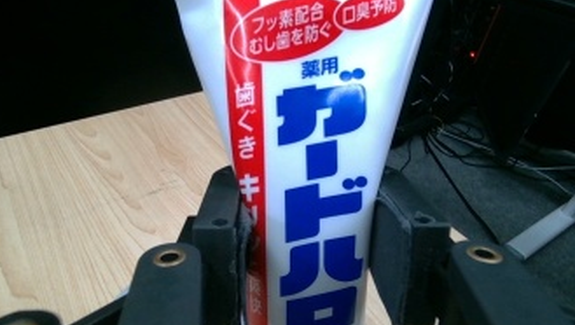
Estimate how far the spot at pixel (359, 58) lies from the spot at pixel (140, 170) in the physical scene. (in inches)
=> Looks like 13.7 inches.
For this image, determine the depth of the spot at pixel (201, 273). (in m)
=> It's roughly 0.063 metres from the lens.
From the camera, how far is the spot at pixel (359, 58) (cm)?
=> Approximately 7.4 centimetres.
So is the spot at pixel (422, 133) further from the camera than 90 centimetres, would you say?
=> Yep
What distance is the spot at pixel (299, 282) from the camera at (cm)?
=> 8.8 centimetres from the camera.
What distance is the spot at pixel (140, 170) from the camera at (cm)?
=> Approximately 38.0 centimetres.
